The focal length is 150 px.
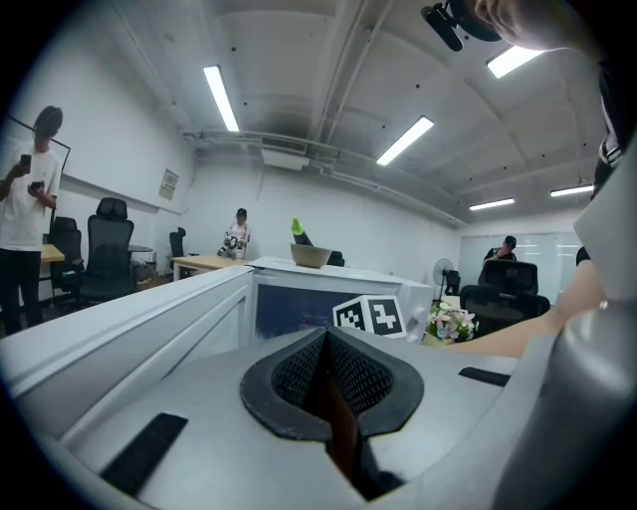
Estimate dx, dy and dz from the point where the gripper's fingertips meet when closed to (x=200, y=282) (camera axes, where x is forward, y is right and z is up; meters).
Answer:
(0.014, -0.129, 0.026)

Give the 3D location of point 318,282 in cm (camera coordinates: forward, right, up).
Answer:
(29.9, -1.0, -5.6)

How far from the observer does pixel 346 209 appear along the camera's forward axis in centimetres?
371.5

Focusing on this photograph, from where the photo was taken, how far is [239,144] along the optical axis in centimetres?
305.3

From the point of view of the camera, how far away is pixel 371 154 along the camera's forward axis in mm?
3334

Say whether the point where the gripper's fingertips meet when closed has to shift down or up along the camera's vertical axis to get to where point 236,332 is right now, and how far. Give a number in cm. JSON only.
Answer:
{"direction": "down", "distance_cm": 7.6}

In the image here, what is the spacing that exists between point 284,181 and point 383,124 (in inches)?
98.97

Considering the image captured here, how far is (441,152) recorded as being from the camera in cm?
255.2

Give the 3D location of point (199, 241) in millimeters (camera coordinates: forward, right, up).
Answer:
(2959, -2897, 311)

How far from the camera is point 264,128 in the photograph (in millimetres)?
2623

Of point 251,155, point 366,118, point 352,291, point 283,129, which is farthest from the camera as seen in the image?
point 251,155

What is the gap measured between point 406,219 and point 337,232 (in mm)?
2221

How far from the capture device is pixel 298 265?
381 mm

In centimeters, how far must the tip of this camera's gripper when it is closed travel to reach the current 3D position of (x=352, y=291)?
22.2

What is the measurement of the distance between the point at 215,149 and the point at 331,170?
10.096ft

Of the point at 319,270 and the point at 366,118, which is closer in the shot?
the point at 319,270

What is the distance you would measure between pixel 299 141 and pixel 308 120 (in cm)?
52.5

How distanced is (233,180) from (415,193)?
505.0 cm

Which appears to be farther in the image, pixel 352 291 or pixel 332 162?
pixel 332 162

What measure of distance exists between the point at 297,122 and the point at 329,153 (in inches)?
38.76

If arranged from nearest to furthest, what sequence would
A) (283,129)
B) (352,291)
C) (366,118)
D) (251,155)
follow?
(352,291)
(366,118)
(283,129)
(251,155)

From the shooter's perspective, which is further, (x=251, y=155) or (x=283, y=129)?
(x=251, y=155)

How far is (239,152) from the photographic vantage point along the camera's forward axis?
3072 millimetres

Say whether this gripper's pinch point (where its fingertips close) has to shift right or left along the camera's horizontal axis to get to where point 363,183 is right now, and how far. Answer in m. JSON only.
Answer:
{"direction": "right", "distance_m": 0.964}

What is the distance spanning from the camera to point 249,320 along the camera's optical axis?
25.4 cm

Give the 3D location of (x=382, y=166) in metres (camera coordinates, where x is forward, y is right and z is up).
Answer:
(3.620, 1.633, 2.406)

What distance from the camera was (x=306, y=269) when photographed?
32.5 cm
